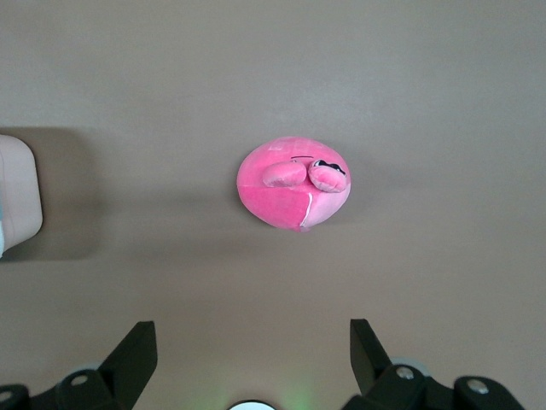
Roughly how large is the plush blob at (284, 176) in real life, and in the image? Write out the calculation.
Physical size ≈ 16.5 cm
Opposite edges: (251, 154), (335, 210)
Size in pixels = √((335 − 251)² + (210 − 154)²) = 101 px
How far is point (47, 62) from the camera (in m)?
0.588
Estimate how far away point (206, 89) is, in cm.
59.8
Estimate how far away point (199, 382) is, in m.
0.709
